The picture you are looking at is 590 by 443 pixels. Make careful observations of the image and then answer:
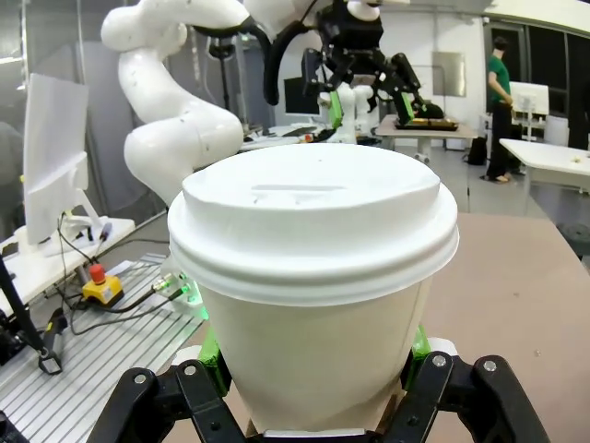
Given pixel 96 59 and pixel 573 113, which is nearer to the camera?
pixel 96 59

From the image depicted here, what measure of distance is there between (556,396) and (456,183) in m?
3.77

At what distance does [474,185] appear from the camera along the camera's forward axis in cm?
343.7

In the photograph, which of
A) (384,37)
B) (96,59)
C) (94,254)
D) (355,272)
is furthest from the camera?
(384,37)

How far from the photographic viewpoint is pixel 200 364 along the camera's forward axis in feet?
0.33

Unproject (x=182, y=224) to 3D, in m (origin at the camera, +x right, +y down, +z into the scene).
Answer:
(-0.029, -0.001, 0.083)

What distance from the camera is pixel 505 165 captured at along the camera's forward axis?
3595 mm

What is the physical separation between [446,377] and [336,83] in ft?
1.14

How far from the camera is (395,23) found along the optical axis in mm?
5092

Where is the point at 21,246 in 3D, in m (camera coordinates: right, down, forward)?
(-0.886, 0.060, 0.833)

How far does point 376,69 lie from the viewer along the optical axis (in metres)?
0.38

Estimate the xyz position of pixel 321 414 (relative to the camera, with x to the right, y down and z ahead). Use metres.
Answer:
(0.009, 0.061, 0.098)

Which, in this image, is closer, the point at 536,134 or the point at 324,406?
the point at 324,406

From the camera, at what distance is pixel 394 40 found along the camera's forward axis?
206.32 inches

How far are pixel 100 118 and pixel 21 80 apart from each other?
3.623 feet

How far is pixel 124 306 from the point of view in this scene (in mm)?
729

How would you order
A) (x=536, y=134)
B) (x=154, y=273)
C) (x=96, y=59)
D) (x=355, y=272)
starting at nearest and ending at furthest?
1. (x=355, y=272)
2. (x=154, y=273)
3. (x=96, y=59)
4. (x=536, y=134)

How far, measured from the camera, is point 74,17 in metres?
2.40

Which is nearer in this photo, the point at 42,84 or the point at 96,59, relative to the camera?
the point at 42,84

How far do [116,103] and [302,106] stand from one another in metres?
2.15

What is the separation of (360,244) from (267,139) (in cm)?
245.8

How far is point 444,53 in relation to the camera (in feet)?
16.57

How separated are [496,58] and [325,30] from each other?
4.14 m
